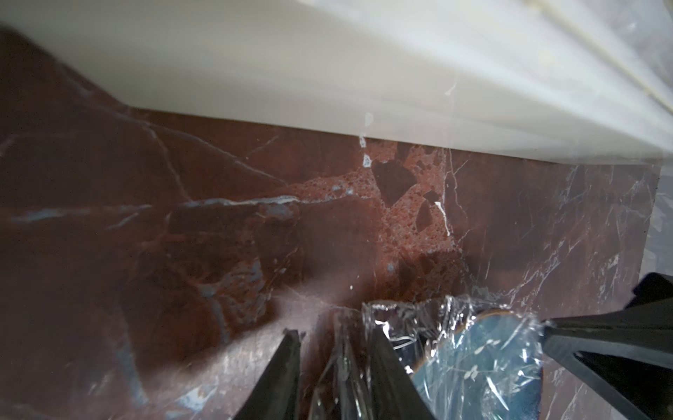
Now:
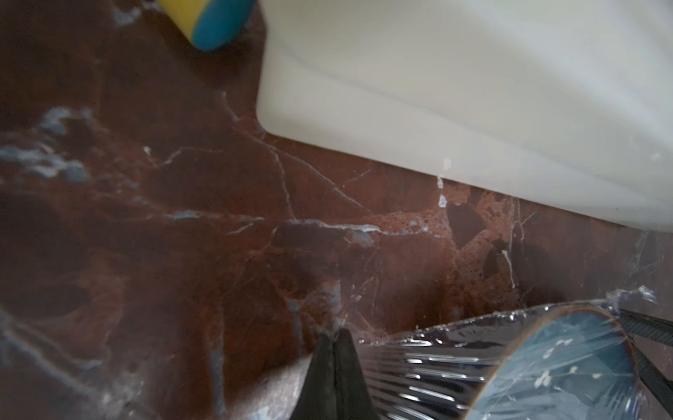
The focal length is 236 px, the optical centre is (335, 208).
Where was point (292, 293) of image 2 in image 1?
[204, 279]
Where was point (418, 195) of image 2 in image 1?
[338, 157]
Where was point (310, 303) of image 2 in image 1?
[228, 285]
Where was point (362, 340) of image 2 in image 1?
[293, 311]
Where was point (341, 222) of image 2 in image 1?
[250, 197]
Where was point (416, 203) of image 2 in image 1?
[337, 166]
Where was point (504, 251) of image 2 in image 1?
[437, 202]
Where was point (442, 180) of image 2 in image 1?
[364, 138]
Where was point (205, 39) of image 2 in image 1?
out of view
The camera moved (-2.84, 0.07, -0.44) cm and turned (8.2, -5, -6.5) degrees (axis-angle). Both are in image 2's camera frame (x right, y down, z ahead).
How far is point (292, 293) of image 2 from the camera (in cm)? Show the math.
Match in image 1: (204, 279)
Lens distortion: small
Corrected for the turn = (204, 279) rotated by (-8.2, 5, 6.5) degrees = (215, 299)
Shift in x = 215 - 292 = -77 px
Pixels from centre = 215 - 335 = -120 px
Depth = (focal length * move right - pixels from centre * move ahead) / shift = (236 * (-2.84) - (-120) * (-0.44)) / (-77) = (-670.24 - 52.8) / (-77) = -723.04 / (-77) = 9.4 cm
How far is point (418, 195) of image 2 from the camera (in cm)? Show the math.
Match in image 1: (338, 157)
Lens distortion: small
Corrected for the turn = (338, 157) rotated by (-8.2, 5, 6.5) degrees = (362, 193)
Shift in x = 362 - 418 = -56 px
Pixels from centre = 362 - 335 = 27 px
Depth = (focal length * move right - pixels from centre * move ahead) / shift = (236 * (-2.84) - 27 * (-0.44)) / (-56) = (-670.24 - (-11.88)) / (-56) = -658.36 / (-56) = 11.8 cm
